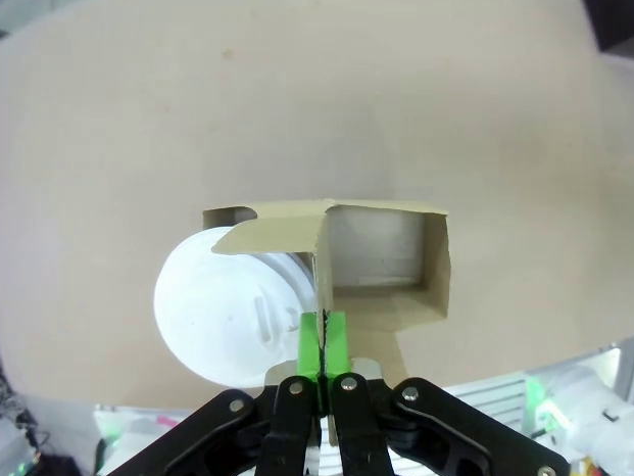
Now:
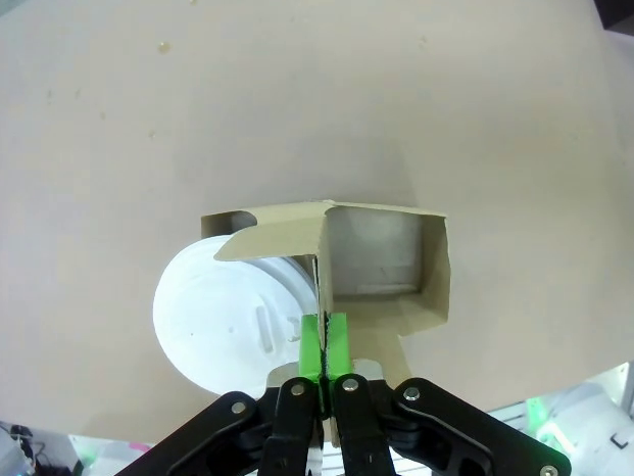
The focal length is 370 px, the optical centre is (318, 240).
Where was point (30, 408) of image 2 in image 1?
[68, 381]
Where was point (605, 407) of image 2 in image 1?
[598, 387]
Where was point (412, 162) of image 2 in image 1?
[436, 161]
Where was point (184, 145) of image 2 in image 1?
[244, 139]
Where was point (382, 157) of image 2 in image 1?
[411, 156]
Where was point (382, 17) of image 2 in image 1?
[413, 39]
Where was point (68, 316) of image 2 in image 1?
[122, 289]
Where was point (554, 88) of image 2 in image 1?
[553, 102]
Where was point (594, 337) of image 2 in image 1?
[585, 316]
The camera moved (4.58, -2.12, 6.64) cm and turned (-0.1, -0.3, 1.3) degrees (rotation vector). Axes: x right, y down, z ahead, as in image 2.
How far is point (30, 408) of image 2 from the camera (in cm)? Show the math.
Match in image 1: (68, 381)
Lens distortion: too large to triangulate
Depth ≈ 37.5 cm
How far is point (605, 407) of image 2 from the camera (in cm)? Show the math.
Match in image 1: (598, 387)
Lens distortion: too large to triangulate
Depth ≈ 46.4 cm
